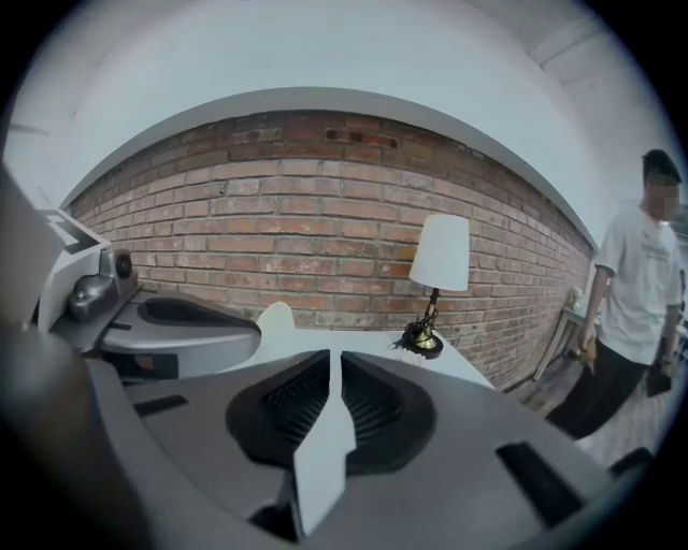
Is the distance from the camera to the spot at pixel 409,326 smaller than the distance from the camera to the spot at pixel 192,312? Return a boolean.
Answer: False
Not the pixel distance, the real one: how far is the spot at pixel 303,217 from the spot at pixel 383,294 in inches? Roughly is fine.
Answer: 14 inches.
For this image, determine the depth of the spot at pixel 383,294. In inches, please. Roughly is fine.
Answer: 20 inches.
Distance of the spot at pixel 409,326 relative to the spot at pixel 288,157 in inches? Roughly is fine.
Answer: 25 inches.
